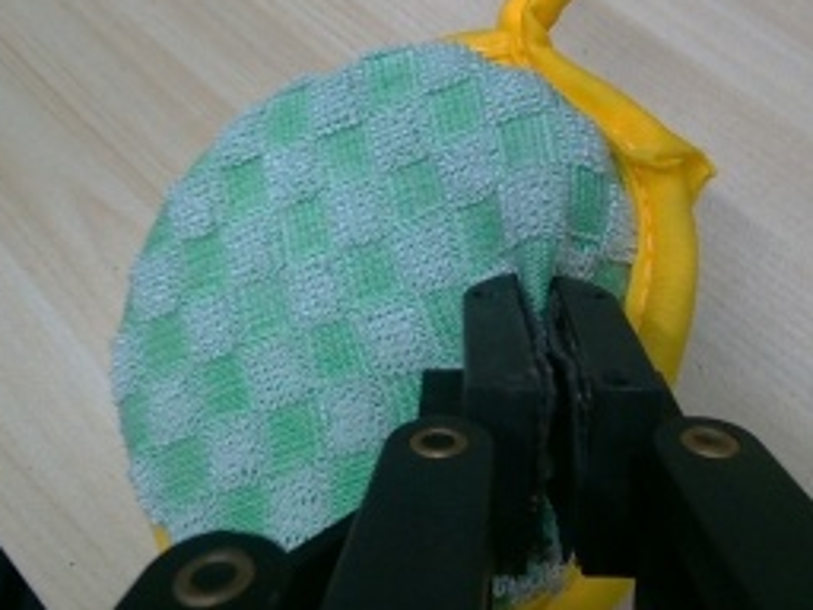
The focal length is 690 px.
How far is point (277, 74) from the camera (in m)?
0.178
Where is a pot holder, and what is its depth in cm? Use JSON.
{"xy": [446, 166], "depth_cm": 11.0}
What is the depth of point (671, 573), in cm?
6.8
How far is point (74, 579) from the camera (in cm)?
14.7
